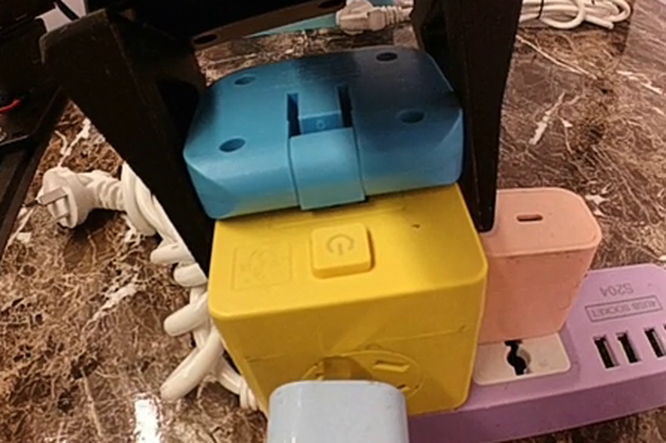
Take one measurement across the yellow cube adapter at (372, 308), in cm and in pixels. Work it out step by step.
True size ≈ 5.5 cm
Endpoints: (221, 330), (484, 292)
Size in the image = sqrt((484 - 221)^2 + (330 - 292)^2) = 266 px
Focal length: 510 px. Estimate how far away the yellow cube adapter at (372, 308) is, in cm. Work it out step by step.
Distance from the camera = focal length * true size / size in the image = 510 * 5.5 / 266 = 10.5 cm
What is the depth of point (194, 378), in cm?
16.5
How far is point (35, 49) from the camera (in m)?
0.347
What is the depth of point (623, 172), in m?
0.269
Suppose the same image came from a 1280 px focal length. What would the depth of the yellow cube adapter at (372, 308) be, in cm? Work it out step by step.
Distance from the camera = focal length * true size / size in the image = 1280 * 5.5 / 266 = 26.5 cm
